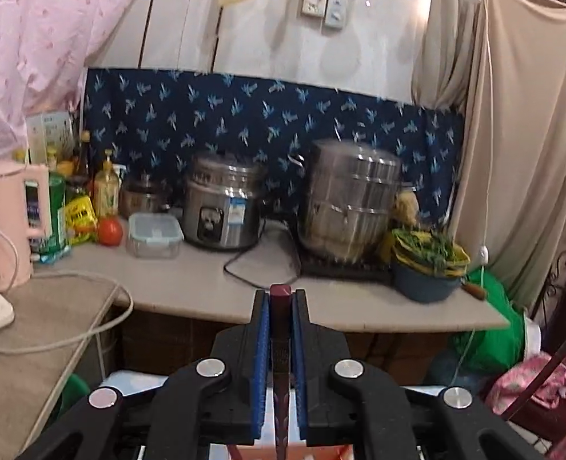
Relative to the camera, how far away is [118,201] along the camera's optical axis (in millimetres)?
1086

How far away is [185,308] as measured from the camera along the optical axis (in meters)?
0.727

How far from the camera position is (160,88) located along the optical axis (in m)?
1.105

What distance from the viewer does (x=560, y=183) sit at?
3.587 feet

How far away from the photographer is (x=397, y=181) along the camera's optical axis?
37.50 inches

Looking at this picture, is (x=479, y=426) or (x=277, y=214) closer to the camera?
(x=479, y=426)

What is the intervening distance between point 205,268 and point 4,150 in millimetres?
647

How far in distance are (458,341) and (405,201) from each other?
51.4 centimetres

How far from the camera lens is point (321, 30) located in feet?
3.905

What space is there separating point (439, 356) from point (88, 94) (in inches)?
61.99

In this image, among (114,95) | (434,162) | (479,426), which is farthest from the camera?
(434,162)

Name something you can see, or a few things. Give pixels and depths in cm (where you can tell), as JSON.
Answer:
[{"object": "rice cooker", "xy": [222, 211], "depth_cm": 97.0}, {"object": "pink kettle", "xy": [5, 226], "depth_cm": 52.7}, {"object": "dark red chopstick", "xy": [280, 415]}, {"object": "steel steamer pot", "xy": [351, 203], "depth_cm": 92.0}, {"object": "counter", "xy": [222, 289], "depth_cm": 83.2}]

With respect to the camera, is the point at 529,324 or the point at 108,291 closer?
the point at 108,291

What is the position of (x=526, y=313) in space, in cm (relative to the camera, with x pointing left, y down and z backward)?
(-104.6, 37.9, -122.4)

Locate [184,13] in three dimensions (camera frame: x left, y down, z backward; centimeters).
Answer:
(37.3, -81.0, -110.6)

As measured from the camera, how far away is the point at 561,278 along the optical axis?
117.9cm

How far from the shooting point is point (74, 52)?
85.7 centimetres

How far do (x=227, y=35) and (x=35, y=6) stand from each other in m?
0.717
